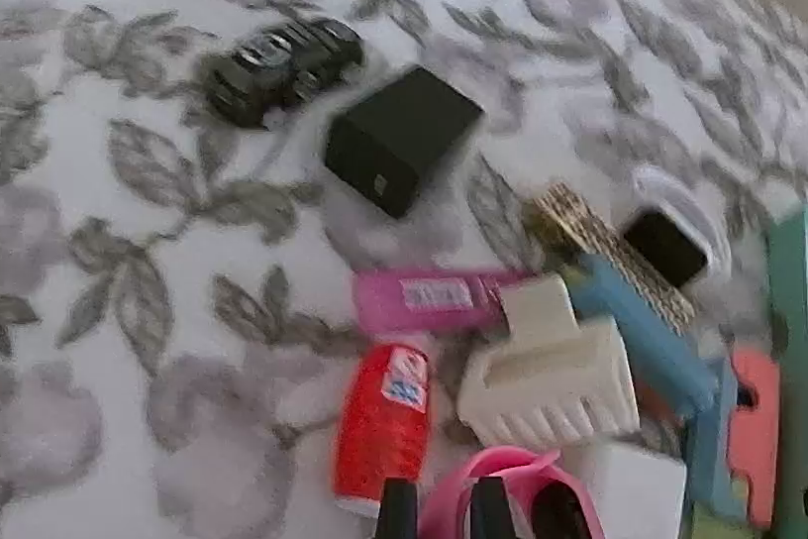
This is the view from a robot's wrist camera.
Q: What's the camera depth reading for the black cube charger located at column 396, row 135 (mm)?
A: 209
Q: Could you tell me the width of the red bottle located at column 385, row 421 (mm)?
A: 27
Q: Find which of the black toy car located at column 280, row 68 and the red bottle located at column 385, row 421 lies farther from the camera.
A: black toy car
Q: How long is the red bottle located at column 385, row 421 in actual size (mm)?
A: 52
